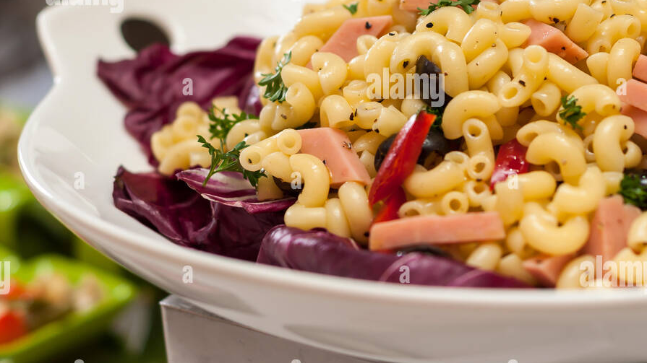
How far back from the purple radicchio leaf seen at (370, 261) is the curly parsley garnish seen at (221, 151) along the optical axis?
9.4 centimeters
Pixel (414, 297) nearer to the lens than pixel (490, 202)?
yes
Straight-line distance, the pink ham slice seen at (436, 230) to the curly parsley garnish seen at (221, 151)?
12.1 centimeters
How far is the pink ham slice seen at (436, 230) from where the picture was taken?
49.0 centimeters
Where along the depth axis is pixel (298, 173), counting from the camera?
53.3 centimeters
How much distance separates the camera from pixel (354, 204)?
52.1 centimeters
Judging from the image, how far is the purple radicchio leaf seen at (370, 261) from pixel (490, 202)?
5.2 centimeters
